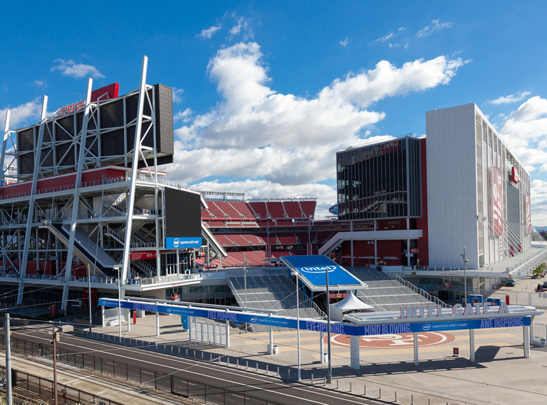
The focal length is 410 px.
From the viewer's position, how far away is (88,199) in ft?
209

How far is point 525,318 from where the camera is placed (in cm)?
3325

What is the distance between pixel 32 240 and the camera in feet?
237

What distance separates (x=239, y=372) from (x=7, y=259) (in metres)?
61.6

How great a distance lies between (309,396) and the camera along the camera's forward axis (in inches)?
1011

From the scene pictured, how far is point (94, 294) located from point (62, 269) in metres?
9.85

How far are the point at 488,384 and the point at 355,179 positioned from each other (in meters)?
53.6

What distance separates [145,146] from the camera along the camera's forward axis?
60.4 metres

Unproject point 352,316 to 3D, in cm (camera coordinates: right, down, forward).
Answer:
(628, 913, 3244)

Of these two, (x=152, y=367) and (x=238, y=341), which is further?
(x=238, y=341)

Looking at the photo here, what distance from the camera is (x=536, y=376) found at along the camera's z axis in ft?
94.6

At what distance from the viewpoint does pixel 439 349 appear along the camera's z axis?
121ft

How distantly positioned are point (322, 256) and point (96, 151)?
4027 centimetres

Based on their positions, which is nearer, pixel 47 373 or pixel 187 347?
pixel 47 373

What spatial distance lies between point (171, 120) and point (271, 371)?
138ft

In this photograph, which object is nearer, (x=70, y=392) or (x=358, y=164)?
(x=70, y=392)

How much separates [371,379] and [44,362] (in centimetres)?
2594

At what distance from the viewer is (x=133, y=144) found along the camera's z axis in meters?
60.3

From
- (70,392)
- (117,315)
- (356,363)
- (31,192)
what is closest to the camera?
(70,392)

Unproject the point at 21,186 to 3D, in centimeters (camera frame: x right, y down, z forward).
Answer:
(-4461, -287, 7175)

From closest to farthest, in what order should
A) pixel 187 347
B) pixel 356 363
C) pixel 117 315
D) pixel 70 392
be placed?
pixel 70 392 → pixel 356 363 → pixel 187 347 → pixel 117 315

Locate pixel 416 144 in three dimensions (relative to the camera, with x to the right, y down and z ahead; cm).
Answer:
(2511, -1008, 7100)

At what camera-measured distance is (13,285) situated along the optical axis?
7206 cm
